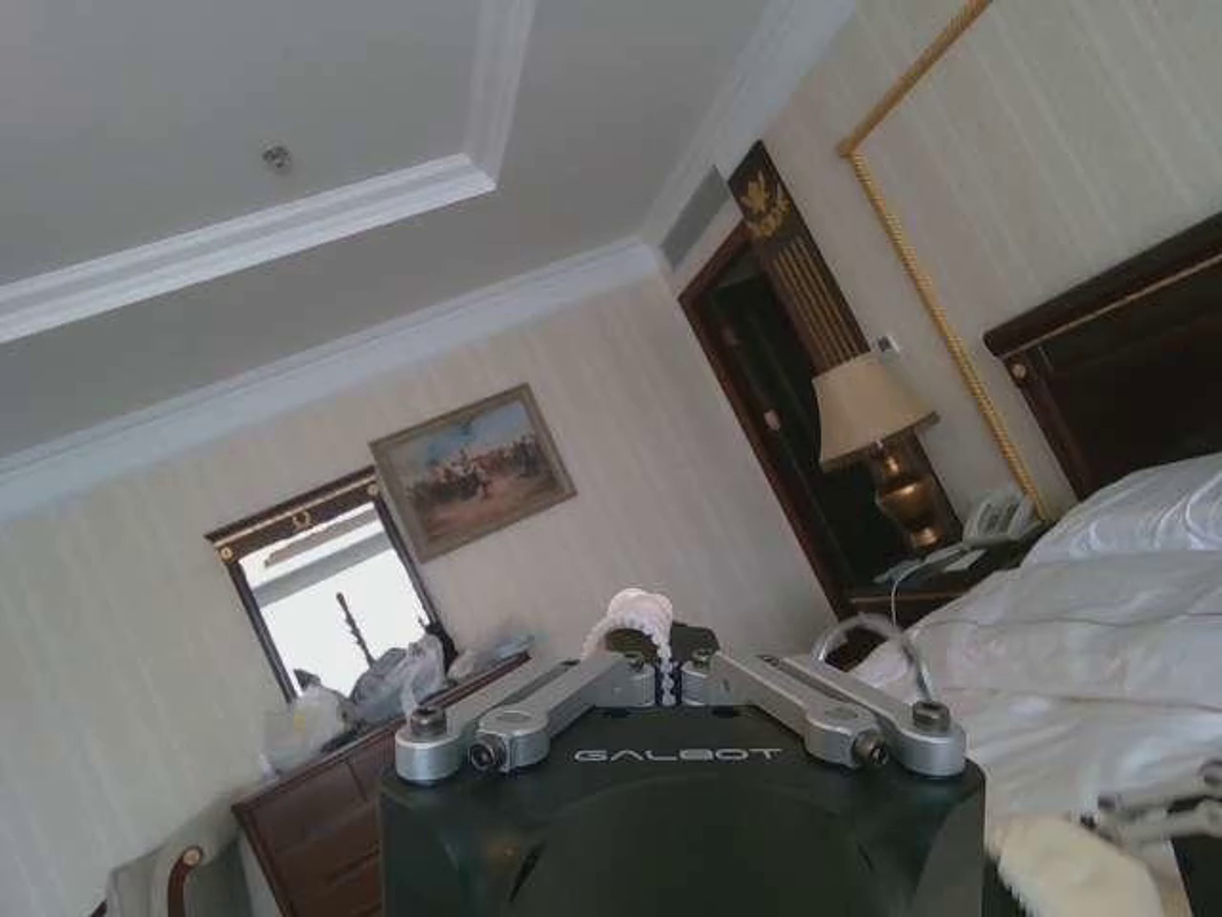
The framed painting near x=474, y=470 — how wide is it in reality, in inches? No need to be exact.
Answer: 32
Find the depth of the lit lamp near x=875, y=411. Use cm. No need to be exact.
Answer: 257
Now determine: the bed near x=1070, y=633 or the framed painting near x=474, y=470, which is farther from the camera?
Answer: framed painting
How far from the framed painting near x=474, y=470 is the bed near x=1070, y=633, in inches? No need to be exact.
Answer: 109
